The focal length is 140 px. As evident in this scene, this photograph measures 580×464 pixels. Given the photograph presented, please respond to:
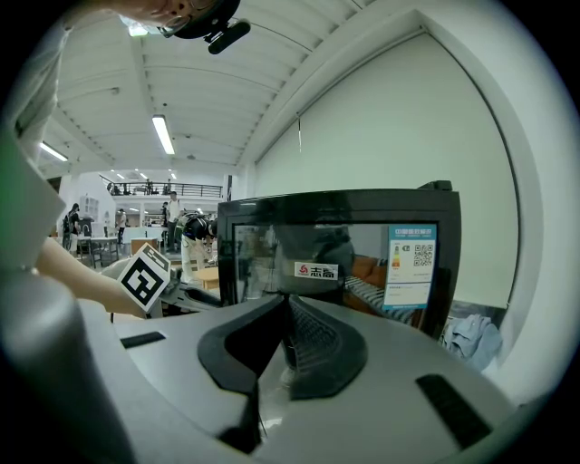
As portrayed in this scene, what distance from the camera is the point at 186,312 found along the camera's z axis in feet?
0.52

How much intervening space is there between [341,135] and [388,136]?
0.45 m

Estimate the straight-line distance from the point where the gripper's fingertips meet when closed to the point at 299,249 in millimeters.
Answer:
82

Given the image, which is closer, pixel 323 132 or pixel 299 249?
pixel 299 249

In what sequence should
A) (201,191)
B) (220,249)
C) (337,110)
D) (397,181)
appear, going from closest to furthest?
(220,249) → (397,181) → (337,110) → (201,191)

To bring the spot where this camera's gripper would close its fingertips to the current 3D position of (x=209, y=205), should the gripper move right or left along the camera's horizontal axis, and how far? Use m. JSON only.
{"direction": "left", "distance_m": 3.337}

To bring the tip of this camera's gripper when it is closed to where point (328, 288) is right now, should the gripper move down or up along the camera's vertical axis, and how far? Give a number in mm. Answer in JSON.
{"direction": "down", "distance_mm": 27}

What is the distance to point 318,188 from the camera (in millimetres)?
1345

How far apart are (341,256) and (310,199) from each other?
83 mm

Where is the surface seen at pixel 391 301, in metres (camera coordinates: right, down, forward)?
(0.129, 0.093, 0.140)

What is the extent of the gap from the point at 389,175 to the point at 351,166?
1.096ft

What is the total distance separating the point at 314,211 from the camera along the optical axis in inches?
6.81

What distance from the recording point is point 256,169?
9.818 ft

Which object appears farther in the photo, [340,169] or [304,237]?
[340,169]

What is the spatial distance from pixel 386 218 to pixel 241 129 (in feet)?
9.87

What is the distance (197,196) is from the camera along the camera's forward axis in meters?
4.93

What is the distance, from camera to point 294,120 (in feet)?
5.45

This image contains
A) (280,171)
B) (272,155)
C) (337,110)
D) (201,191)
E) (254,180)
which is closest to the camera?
(337,110)

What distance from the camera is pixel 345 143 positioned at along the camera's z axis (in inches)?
40.54

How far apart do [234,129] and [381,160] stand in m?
2.64

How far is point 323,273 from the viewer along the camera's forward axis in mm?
172

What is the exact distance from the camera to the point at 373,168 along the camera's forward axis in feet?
2.78

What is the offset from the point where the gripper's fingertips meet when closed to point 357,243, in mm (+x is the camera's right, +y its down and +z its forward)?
(88, -35, 50)

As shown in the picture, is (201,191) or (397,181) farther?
(201,191)

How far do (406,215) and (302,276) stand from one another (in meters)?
0.15

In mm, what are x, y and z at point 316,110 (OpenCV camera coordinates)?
(307, -1393, 1297)

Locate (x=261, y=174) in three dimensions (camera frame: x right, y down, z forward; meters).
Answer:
(-0.611, -1.138, 2.731)
